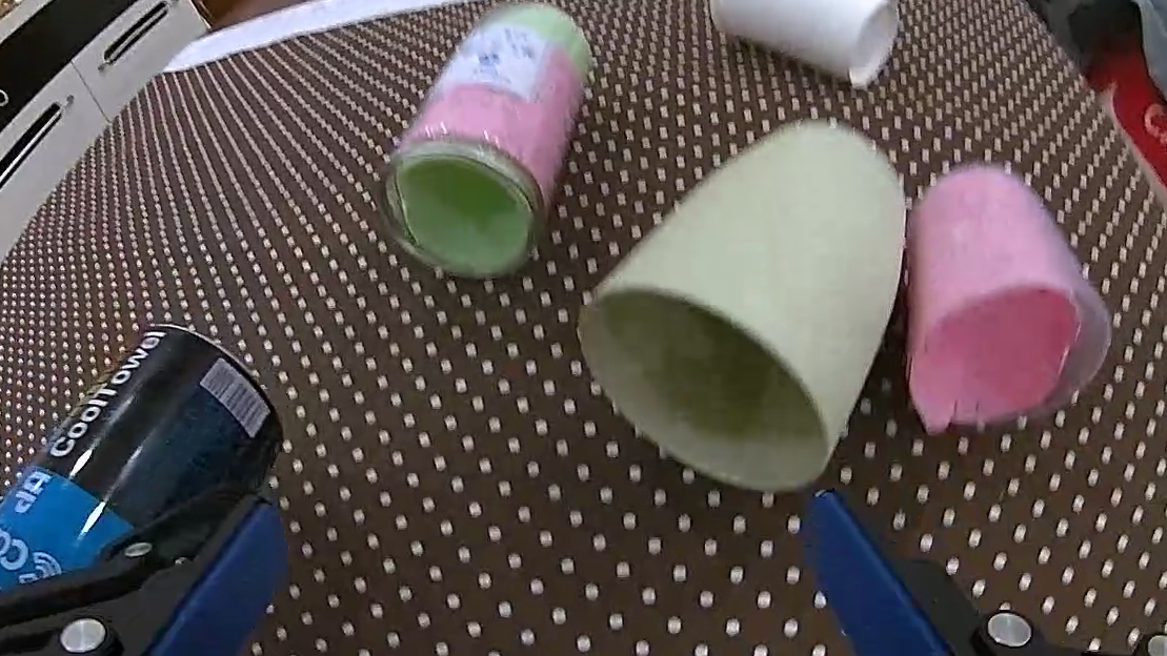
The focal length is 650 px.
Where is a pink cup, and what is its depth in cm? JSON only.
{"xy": [994, 307], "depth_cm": 15.2}
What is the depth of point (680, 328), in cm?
20.7
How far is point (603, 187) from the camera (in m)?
0.295
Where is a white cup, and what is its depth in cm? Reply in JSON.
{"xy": [806, 2], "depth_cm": 28.5}
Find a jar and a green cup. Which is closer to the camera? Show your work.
Jar: pixel (490, 139), depth: about 23.2 cm
Green cup: pixel (741, 307), depth: about 14.0 cm
Comparison: 14.0 < 23.2
Closer: green cup
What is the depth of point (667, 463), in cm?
20.4
